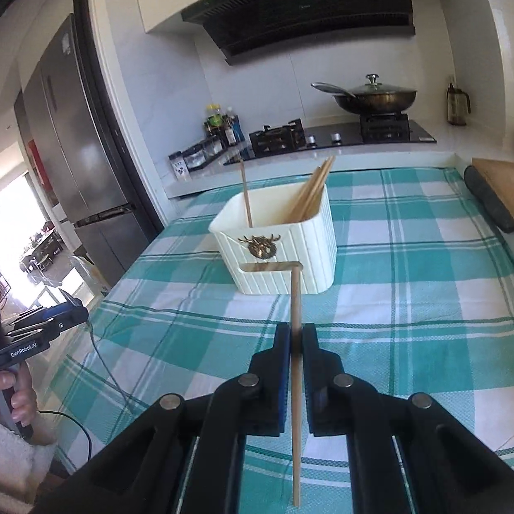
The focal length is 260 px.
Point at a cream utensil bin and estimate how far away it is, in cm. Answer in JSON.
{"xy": [308, 242], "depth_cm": 31.2}
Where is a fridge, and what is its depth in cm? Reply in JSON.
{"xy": [97, 197], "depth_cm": 94.4}
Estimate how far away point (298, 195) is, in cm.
40.0
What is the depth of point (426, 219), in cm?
44.8
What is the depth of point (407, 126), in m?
0.740
